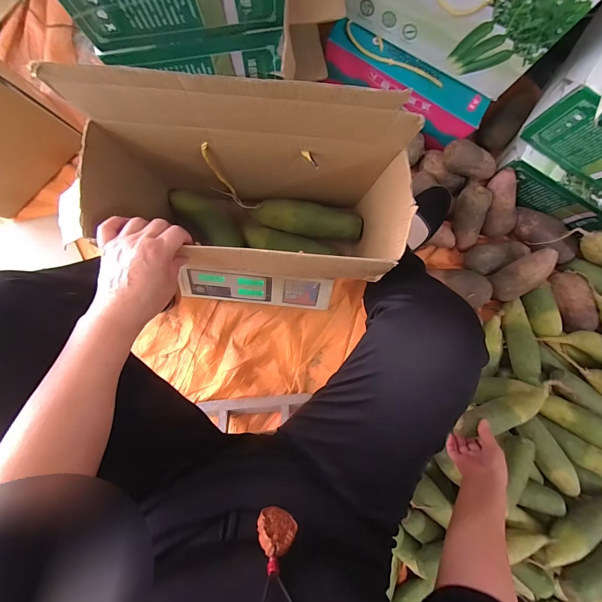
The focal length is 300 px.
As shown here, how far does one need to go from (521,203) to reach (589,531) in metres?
0.687

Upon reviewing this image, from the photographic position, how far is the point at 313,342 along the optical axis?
0.727 metres

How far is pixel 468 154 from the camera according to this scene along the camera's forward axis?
0.611 meters

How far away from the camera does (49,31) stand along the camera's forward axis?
0.661 m

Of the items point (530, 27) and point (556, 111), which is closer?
point (530, 27)

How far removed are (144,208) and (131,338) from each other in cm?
25.6

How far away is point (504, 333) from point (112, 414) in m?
0.760

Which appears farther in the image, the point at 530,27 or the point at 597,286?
the point at 597,286

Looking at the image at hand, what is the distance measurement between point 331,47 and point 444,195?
0.362m

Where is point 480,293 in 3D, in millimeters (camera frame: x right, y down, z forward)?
(393, -16, 658)

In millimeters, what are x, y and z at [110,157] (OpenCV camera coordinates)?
(-233, -176, 373)

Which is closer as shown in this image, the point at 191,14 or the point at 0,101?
the point at 191,14

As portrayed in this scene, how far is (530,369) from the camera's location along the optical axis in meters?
0.637

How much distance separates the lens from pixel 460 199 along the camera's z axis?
66.4 centimetres

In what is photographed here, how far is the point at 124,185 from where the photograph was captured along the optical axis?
0.412 m

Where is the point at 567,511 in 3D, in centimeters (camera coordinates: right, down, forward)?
(53.5, 42.2, 60.5)

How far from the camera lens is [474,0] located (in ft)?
1.489

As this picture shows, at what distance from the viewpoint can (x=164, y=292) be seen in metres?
0.325

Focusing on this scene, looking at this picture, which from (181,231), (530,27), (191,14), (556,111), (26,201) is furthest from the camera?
(26,201)

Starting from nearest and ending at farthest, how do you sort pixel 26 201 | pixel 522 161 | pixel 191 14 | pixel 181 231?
pixel 181 231, pixel 191 14, pixel 522 161, pixel 26 201

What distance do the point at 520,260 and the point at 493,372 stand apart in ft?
0.845

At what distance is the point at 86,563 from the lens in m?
0.246

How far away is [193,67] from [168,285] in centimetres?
37.5
